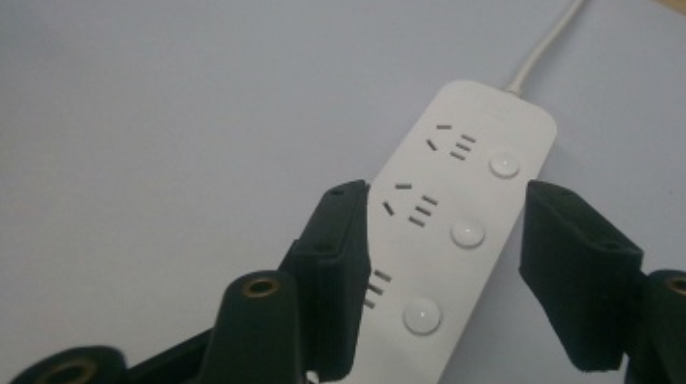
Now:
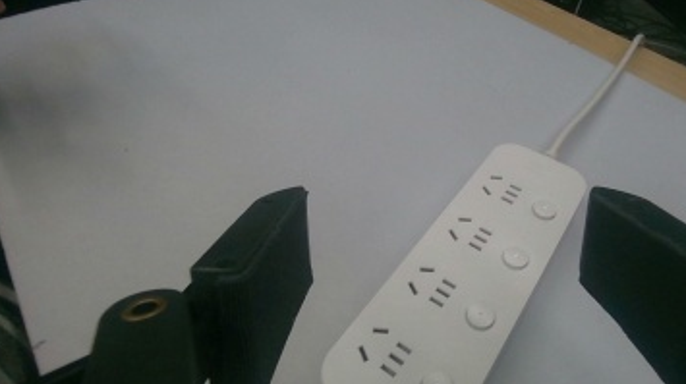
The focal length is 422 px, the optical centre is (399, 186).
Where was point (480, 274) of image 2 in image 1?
[422, 259]
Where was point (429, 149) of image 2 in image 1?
[367, 92]
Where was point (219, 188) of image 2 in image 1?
[101, 163]
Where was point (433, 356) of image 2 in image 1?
[362, 376]
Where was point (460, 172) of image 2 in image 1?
[405, 119]
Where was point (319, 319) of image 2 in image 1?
hidden
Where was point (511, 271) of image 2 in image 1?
[462, 251]
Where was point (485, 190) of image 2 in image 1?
[430, 144]
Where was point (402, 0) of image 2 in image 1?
out of view
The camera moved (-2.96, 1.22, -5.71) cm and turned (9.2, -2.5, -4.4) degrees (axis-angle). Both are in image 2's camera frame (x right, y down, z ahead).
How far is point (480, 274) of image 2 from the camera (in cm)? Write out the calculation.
Match in image 1: (422, 259)
Lens distortion: small
Corrected for the turn = (422, 259) rotated by (-9.2, 2.5, 4.4) degrees = (433, 334)
Shift in y = 334 − 274 = 60 px
Pixels from centre = 334 − 186 = 148 px
Depth = (focal length × move down − pixels from centre × move ahead) / shift = (422 × 1.22 − 148 × (-5.71)) / 60 = (514.84 − (-845.08)) / 60 = 1359.92 / 60 = 22.7 cm
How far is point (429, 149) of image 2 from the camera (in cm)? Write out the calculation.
Match in image 1: (367, 92)
Lens distortion: small
Corrected for the turn = (367, 92) rotated by (-9.2, 2.5, 4.4) degrees = (391, 160)
Shift in x = 391 − 429 = -38 px
Pixels from centre = 391 − 399 = -8 px
Depth = (focal length × move right − pixels from centre × move ahead) / shift = (422 × (-2.96) − (-8) × (-5.71)) / (-38) = (-1249.12 − 45.68) / (-38) = -1294.8 / (-38) = 34.1 cm
